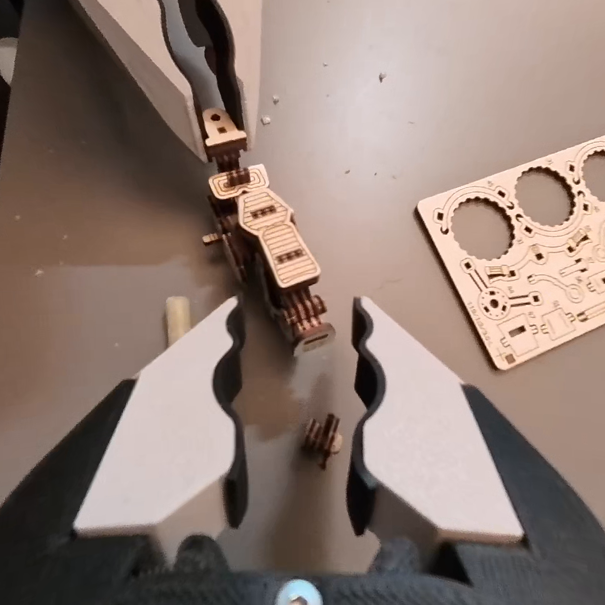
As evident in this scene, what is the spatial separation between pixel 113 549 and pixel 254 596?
0.079 ft

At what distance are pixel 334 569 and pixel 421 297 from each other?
0.407 feet

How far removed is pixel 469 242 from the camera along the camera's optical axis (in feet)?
0.66

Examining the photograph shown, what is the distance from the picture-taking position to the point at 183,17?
18.9 cm

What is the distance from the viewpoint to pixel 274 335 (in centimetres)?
17.5

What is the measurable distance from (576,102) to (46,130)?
279mm

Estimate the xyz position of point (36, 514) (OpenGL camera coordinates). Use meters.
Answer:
(-0.043, -0.035, -0.061)

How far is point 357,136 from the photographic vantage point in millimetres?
210

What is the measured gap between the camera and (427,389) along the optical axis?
89mm

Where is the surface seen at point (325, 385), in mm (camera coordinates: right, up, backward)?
(11, -38, -171)

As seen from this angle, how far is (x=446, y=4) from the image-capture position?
0.24 metres

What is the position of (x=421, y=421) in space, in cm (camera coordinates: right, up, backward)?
(2.5, -2.5, -8.0)

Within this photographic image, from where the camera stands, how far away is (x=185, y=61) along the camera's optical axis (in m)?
0.21

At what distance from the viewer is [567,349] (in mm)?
190

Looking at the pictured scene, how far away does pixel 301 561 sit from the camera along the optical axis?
150 mm
